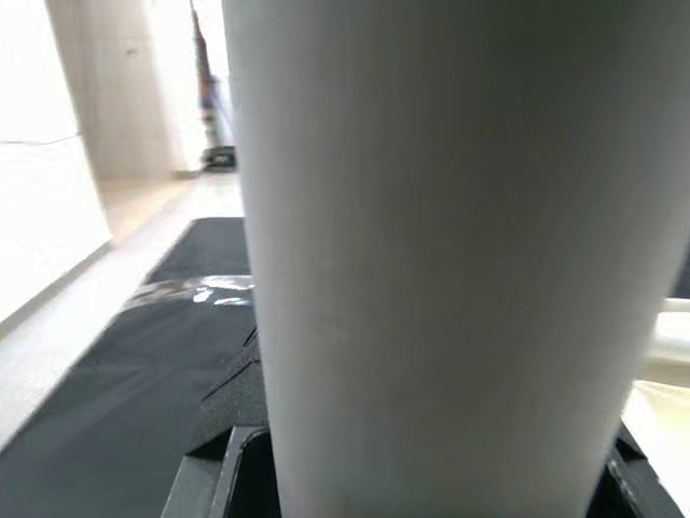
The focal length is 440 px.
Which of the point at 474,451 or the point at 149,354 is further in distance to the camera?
the point at 149,354

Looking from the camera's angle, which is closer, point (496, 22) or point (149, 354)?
point (496, 22)

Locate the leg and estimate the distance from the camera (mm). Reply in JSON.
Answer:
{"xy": [442, 260], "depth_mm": 45}

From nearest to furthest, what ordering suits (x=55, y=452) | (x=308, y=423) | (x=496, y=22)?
(x=496, y=22) → (x=308, y=423) → (x=55, y=452)

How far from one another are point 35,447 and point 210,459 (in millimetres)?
321

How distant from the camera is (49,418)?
320 millimetres

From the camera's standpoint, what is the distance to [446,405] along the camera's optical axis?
0.174ft

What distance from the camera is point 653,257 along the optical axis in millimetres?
47

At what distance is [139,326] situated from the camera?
1.367ft

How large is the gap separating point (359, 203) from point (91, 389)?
380 mm

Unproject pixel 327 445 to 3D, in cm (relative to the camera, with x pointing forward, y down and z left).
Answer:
(6.0, 2.7, 0.2)

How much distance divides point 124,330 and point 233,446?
399 millimetres

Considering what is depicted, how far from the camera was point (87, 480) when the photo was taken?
27.6 cm

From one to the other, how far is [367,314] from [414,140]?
0.065ft

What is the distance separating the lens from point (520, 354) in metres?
0.049

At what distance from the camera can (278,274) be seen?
0.055 meters

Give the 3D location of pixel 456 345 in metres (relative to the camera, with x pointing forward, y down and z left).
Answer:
(0.049, 0.011, -0.012)

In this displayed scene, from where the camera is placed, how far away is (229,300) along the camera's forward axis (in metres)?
0.457
